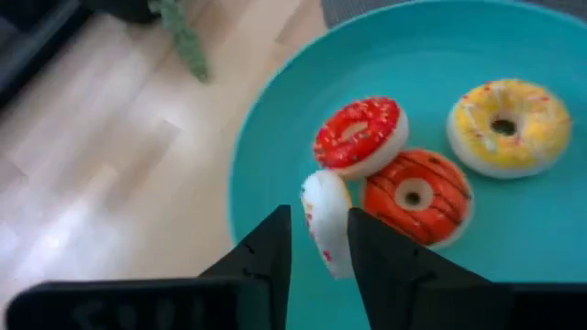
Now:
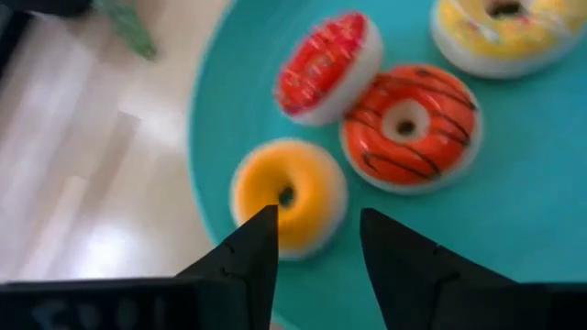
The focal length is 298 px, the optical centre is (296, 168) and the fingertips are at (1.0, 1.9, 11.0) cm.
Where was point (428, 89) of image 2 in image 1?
[436, 174]
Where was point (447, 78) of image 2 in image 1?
[451, 169]
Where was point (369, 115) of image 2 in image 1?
[386, 182]
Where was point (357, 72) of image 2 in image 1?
[384, 150]
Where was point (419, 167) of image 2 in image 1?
[417, 233]
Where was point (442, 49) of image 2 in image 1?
[452, 144]
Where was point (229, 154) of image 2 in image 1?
[263, 179]
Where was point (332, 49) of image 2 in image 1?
[368, 124]
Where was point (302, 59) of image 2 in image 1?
[341, 122]
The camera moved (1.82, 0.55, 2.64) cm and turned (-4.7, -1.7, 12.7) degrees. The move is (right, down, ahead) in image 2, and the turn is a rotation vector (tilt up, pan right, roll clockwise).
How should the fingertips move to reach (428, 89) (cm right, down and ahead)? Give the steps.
Match in image 1: (436, 174)
Lens distortion: small
Without the rotation = (436, 174) rotated by (4.7, 1.7, -12.7) degrees = (443, 117)
Parallax in y = 117 - 89 = 28 px
Pixels from centre = 117 - 168 = -51 px
Depth = (focal length × move down - pixels from centre × move ahead) / parallax = (298 × 0.55 - (-51) × 2.64) / 28 = (163.9 - (-134.64)) / 28 = 298.54 / 28 = 10.7 cm
Right of the camera = (x - centre x) × depth / focal length = (428 - 296) × 10.7 / 298 = 4.7 cm
Down from the camera = (y - centre y) × depth / focal length = (89 - 168) × 10.7 / 298 = -2.8 cm
Offset = (right, down, depth) - fingertips = (4.7, -2.8, 10.7) - (1.0, 1.9, 11.0) = (3.7, -4.7, -0.3) cm
Between the fingers? no
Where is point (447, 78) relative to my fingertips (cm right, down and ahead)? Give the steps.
Match in image 1: (451, 169)
Lens distortion: small
Without the rotation = (451, 169) rotated by (4.7, 1.7, -12.7) degrees = (457, 109)
Parallax in y = 109 - 78 = 31 px
Pixels from centre = 109 - 168 = -59 px
Depth = (focal length × move down - pixels from centre × move ahead) / parallax = (298 × 0.55 - (-59) × 2.64) / 31 = (163.9 - (-155.76)) / 31 = 319.66 / 31 = 10.3 cm
Right of the camera = (x - centre x) × depth / focal length = (447 - 296) × 10.3 / 298 = 5.2 cm
Down from the camera = (y - centre y) × depth / focal length = (78 - 168) × 10.3 / 298 = -3.1 cm
Offset = (right, down, depth) - fingertips = (5.2, -3.1, 10.3) - (1.0, 1.9, 11.0) = (4.2, -5.0, -0.7) cm
Between the fingers? no
